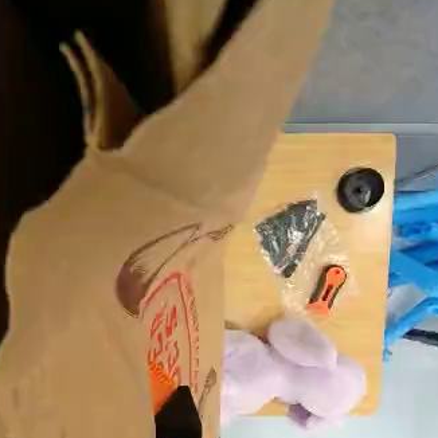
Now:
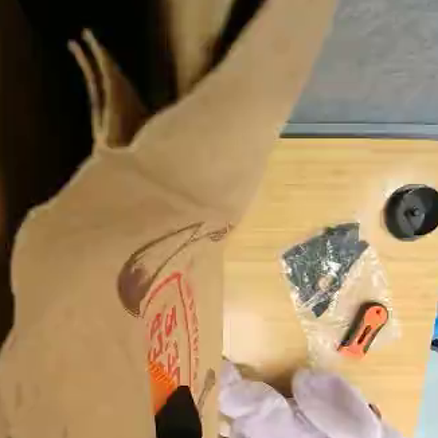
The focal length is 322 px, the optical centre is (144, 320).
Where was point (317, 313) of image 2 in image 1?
[287, 274]
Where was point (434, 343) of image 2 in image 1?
[411, 332]
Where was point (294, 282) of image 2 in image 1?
[266, 249]
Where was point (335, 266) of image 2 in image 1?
[299, 235]
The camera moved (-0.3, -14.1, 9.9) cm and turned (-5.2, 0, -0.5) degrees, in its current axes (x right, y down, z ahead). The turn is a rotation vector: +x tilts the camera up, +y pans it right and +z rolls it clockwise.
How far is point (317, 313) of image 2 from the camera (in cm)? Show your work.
Same point in image 1: (287, 274)
Lens distortion: small
Without the rotation = (287, 274) rotated by (5.2, 0, 0.5) degrees = (290, 245)
Parallax in y = 245 − 313 = -68 px
Pixels from centre = 245 − 320 = -75 px
Depth = (focal length × move down − pixels from centre × move ahead) / parallax = (322 × (-14.1) − (-75) × 9.9) / (-68) = (-4540.2 − (-742.5)) / (-68) = -3797.7 / (-68) = 55.8 cm
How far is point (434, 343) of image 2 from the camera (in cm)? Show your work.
Same point in image 1: (411, 332)
Lens distortion: too large to triangulate
Depth by eye ≈ 116.9 cm
